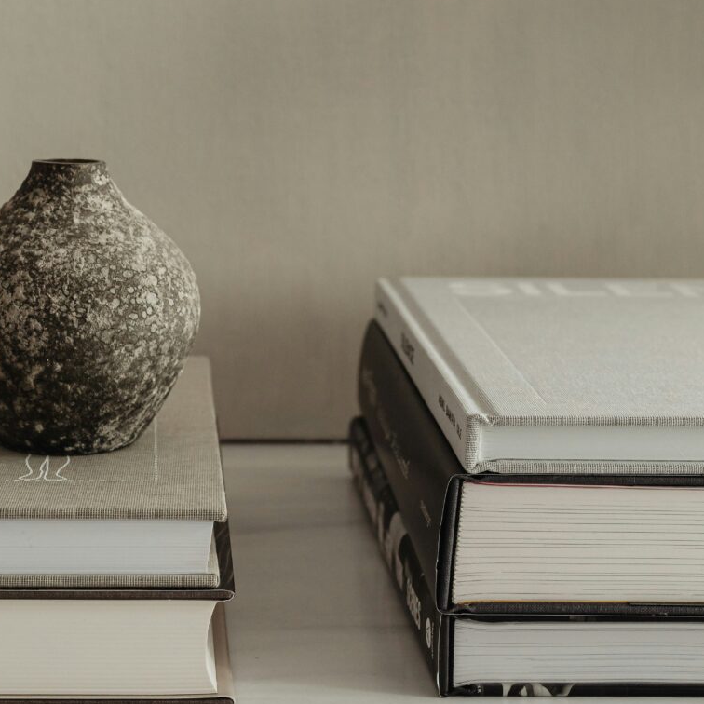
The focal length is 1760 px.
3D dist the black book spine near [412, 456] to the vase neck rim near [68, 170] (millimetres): 164
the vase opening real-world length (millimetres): 26
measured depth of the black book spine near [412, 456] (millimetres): 652
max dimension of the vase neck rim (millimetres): 28
